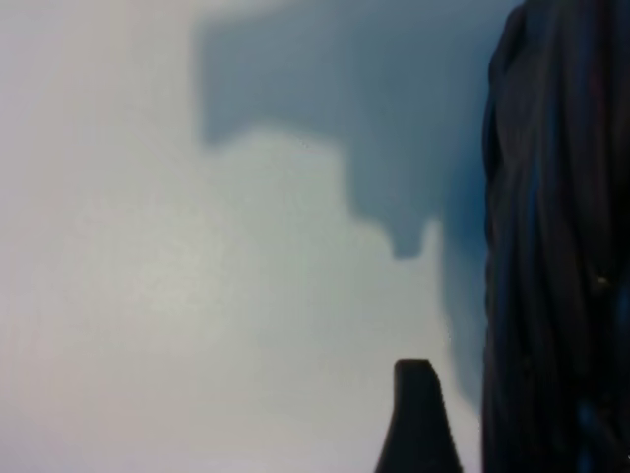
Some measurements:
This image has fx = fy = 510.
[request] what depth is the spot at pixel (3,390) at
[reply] 17.8 cm from the camera.
